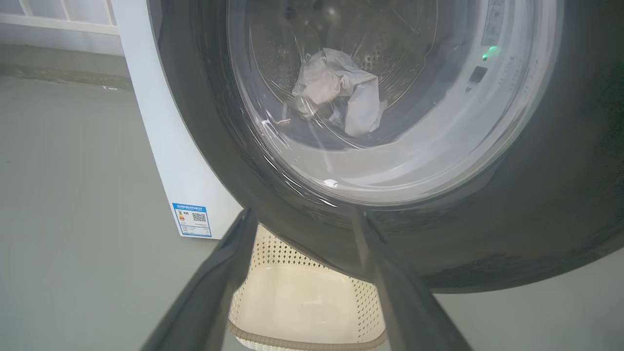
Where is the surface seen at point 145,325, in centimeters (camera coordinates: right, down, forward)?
(-28.7, 27.3, 40.2)

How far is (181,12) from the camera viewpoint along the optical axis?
9.62 inches

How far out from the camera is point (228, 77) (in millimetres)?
309

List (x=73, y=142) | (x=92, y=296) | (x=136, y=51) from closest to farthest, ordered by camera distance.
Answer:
(x=136, y=51) → (x=92, y=296) → (x=73, y=142)

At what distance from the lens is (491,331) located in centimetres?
47.3

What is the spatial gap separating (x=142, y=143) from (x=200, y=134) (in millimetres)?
536

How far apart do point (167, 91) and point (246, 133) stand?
0.121m

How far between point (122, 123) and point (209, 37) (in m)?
0.706

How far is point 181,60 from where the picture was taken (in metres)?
0.275

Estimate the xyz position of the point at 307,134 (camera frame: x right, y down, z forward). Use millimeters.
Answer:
(-5, -58, 397)

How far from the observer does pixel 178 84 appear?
0.292 metres

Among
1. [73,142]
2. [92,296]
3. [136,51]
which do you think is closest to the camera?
[136,51]

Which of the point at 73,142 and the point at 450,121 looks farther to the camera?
the point at 73,142

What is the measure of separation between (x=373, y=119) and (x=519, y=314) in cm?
56.5

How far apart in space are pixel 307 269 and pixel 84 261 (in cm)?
46.0

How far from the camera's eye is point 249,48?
313mm

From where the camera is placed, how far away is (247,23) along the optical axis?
294mm

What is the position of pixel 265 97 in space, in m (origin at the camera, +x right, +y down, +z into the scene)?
(-0.067, -0.109, 0.363)

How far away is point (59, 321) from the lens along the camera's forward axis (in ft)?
1.239

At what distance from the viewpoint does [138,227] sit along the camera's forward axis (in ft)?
1.781

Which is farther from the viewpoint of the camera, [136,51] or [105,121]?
[105,121]

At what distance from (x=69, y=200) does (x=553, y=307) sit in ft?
3.948

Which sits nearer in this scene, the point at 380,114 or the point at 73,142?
the point at 380,114
